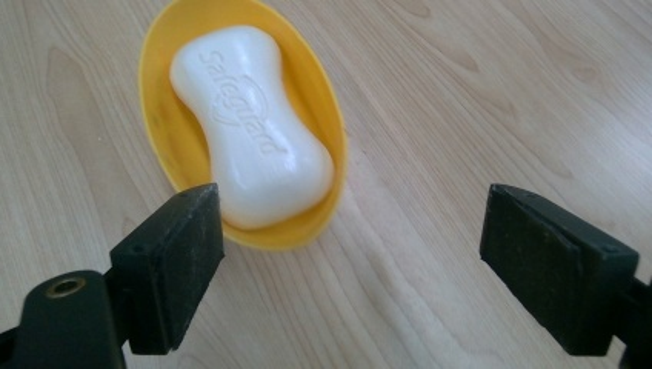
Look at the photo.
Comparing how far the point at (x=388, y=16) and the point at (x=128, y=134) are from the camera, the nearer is the point at (x=128, y=134).
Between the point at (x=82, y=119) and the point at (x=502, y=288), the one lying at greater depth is the point at (x=82, y=119).
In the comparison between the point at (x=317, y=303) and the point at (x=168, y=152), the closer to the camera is the point at (x=168, y=152).
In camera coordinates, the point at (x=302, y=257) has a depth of 17.1 cm.
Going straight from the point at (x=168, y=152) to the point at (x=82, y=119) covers 10.0 cm.
